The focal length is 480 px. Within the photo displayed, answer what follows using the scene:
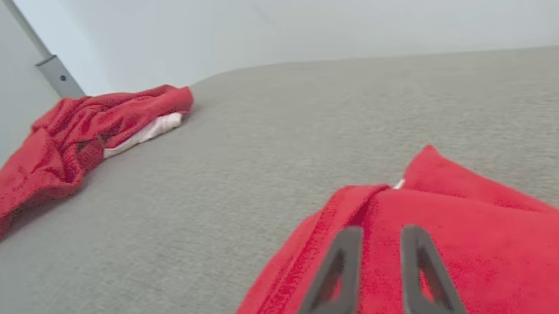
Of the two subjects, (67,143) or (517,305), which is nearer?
(517,305)

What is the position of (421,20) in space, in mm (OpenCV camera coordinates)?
(174, -169, 590)

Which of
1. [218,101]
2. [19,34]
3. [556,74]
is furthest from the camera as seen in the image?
[19,34]

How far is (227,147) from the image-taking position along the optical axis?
1.391 ft

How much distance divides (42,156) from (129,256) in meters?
0.190

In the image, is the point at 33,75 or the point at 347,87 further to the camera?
the point at 33,75

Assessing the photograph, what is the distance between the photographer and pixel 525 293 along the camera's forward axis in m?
0.124

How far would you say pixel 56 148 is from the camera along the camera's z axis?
0.506 m

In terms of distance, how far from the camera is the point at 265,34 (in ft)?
2.563

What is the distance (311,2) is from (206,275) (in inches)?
19.72

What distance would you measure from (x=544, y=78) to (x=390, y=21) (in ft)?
1.122

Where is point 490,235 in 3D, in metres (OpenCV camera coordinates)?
(0.070, 0.025, 0.147)

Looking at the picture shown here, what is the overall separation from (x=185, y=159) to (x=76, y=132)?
13.5cm

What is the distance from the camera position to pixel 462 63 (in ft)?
1.254

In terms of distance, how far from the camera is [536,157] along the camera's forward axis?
22.9cm

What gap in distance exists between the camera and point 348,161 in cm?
31.2

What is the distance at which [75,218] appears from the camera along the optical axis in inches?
17.53

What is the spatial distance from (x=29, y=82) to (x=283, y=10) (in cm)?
62.0

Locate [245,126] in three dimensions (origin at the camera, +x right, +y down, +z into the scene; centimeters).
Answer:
(-2.8, -2.6, 44.9)

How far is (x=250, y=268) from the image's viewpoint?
26.5 cm

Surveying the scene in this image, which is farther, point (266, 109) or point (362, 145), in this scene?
point (266, 109)

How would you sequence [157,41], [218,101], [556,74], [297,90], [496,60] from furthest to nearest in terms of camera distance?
[157,41]
[218,101]
[297,90]
[496,60]
[556,74]

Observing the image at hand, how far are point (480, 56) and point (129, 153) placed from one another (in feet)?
1.149
